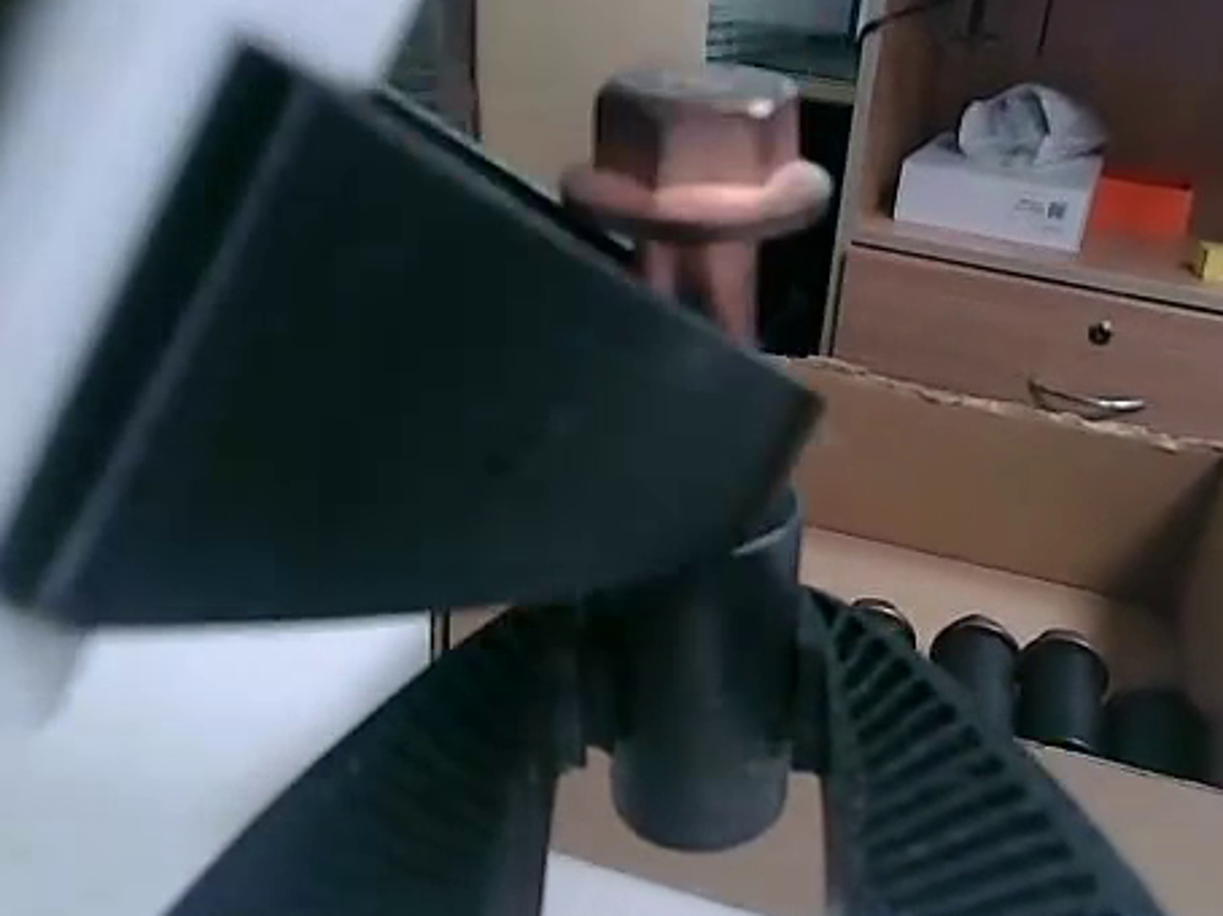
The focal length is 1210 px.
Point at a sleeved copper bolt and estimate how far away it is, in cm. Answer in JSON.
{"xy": [696, 171], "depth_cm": 9.3}
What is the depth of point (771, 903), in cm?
20.7
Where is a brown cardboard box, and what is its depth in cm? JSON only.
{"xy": [952, 502], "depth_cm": 32.7}
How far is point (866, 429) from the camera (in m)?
0.33
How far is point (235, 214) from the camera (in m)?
0.06
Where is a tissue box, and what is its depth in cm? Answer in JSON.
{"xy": [1035, 206], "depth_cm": 104.6}
